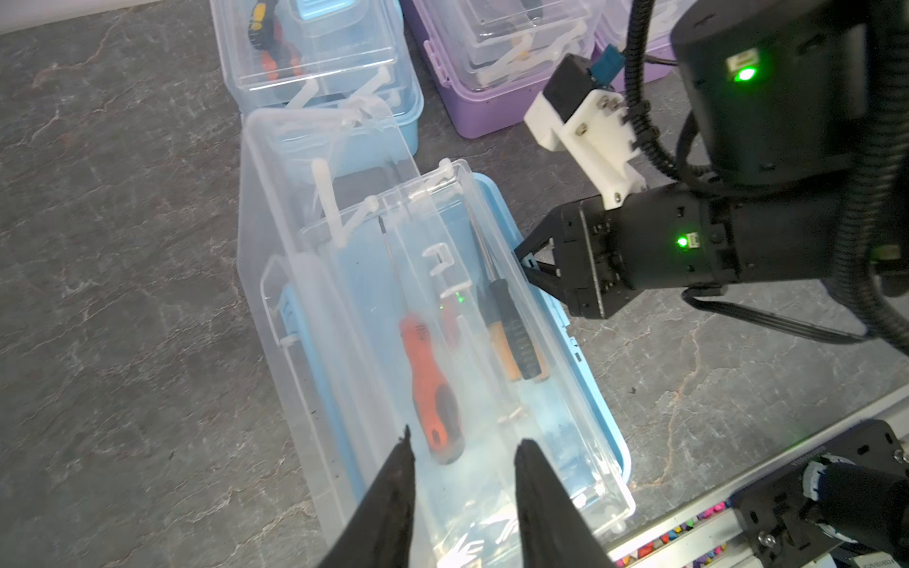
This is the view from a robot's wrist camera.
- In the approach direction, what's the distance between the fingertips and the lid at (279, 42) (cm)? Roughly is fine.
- 31 centimetres
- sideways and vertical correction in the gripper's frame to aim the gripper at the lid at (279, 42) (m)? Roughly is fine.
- left by 0.17 metres, up by 0.14 metres
